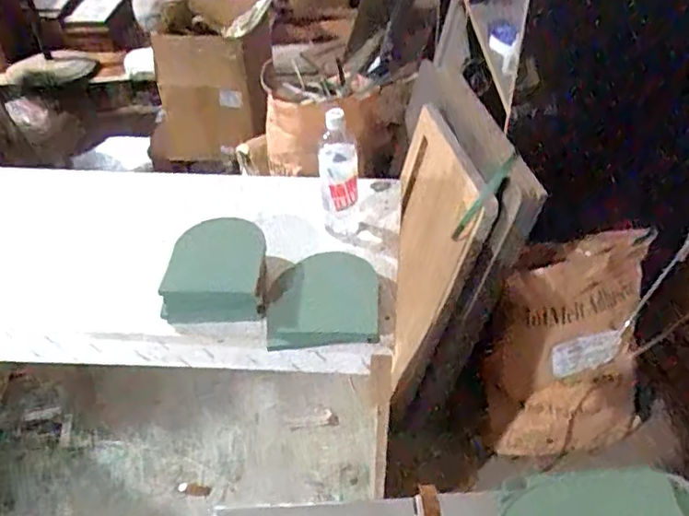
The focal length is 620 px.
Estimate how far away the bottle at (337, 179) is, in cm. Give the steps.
Opposite edges: (338, 107), (338, 234)
Physical size ≈ 21.2 cm
Apparent size = 234 − 107 = 127 px
Depth = focal length × physical size ÷ apparent size = 620 × 21.2 ÷ 127 = 103.5 cm
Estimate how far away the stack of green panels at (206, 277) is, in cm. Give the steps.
Opposite edges: (164, 272), (262, 271)
Physical size ≈ 15.5 cm
Apparent size = √((262 − 164)² + (272 − 271)²) = 98 px
Depth = focal length × physical size ÷ apparent size = 620 × 15.5 ÷ 98 = 98.1 cm
